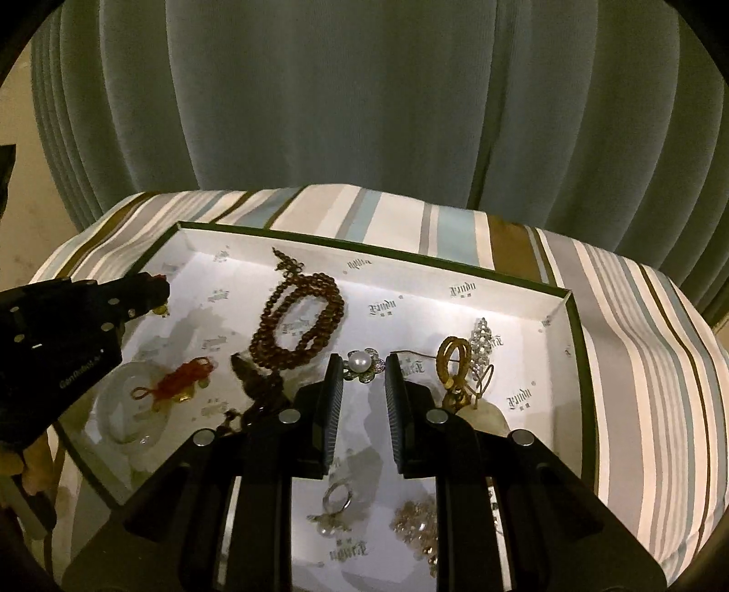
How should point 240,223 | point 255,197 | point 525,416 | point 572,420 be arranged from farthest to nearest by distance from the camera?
point 255,197 → point 240,223 → point 525,416 → point 572,420

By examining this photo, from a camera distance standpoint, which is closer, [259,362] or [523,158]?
[259,362]

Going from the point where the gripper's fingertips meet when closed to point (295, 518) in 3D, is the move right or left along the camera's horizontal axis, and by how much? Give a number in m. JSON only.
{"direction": "left", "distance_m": 0.036}

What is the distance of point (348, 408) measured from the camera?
0.472 ft

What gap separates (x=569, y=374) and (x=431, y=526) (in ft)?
0.382

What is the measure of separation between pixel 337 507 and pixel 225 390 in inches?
3.69

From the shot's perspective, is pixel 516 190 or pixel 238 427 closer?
pixel 238 427

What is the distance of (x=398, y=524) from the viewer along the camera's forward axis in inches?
3.96

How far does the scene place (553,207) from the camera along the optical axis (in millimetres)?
483

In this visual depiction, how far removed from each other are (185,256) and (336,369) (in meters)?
0.209

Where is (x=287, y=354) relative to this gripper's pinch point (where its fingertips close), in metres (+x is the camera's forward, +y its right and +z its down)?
(0.029, -0.047, -0.002)

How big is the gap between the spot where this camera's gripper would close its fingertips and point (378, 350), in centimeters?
4.0

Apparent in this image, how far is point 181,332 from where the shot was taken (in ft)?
0.568

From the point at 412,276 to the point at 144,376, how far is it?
0.672ft

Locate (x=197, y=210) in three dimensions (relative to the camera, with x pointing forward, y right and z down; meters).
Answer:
(0.320, -0.228, -0.117)

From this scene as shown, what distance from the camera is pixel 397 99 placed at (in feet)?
1.262

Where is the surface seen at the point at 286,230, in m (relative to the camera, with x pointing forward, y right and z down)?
(0.252, -0.074, -0.062)

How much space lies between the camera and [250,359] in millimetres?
158

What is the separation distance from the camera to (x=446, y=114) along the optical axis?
38.4 centimetres

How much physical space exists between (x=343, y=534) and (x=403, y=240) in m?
0.227

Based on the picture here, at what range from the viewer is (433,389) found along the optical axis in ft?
0.493

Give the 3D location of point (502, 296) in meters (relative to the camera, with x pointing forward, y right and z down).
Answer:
(0.174, 0.093, 0.001)

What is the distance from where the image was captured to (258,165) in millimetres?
541

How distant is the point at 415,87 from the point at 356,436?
48.1cm

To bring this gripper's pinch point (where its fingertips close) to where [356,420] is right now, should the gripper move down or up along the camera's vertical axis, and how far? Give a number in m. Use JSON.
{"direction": "down", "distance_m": 0.030}

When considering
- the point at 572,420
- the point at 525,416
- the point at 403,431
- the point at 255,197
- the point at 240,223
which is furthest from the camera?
the point at 255,197

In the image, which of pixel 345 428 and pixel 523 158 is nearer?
pixel 345 428
